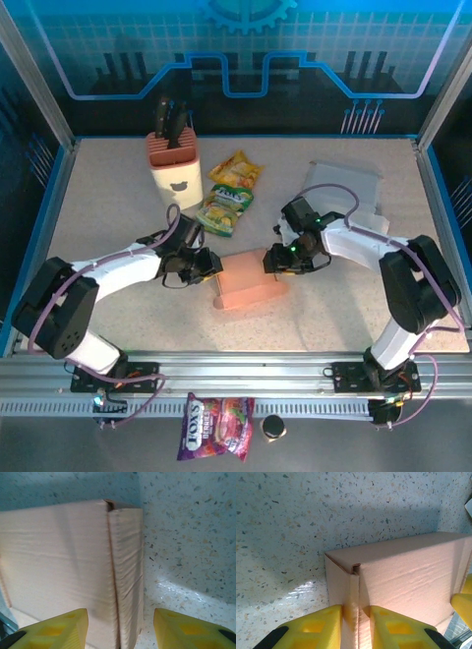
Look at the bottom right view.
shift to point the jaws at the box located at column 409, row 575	38 mm to the right / 16 mm up
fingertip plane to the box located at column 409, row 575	21 mm
